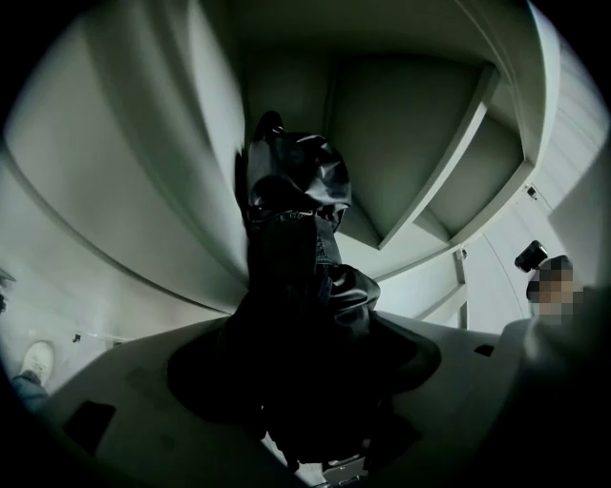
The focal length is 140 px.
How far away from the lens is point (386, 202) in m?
0.209

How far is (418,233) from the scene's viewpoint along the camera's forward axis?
282 millimetres

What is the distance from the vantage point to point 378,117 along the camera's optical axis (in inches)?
7.05

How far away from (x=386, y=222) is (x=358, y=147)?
169 millimetres

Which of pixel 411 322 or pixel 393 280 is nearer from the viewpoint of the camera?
pixel 411 322

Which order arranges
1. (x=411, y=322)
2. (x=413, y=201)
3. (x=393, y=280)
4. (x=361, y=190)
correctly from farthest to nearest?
(x=361, y=190) → (x=393, y=280) → (x=413, y=201) → (x=411, y=322)

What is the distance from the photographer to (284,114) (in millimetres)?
295

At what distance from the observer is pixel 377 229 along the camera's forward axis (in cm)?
24.2

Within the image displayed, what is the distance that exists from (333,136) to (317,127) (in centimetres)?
5.7

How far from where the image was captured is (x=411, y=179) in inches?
6.03

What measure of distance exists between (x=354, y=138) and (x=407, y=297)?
329 mm

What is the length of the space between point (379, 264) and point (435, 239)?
199mm

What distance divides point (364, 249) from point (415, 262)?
0.362 ft

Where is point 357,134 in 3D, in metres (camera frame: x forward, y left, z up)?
(0.245, -0.103, 0.224)

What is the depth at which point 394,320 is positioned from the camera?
94mm

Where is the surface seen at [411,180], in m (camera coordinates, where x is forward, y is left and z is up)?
(0.153, -0.135, 0.082)

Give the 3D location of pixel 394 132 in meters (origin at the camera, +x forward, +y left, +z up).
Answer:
(0.158, -0.126, 0.160)

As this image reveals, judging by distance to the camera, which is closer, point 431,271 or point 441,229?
point 431,271

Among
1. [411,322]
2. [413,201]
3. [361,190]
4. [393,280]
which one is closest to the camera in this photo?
[411,322]

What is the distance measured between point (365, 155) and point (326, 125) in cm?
20.2

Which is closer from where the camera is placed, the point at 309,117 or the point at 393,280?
the point at 393,280

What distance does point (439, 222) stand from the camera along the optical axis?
295mm

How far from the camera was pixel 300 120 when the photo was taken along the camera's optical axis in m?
0.315
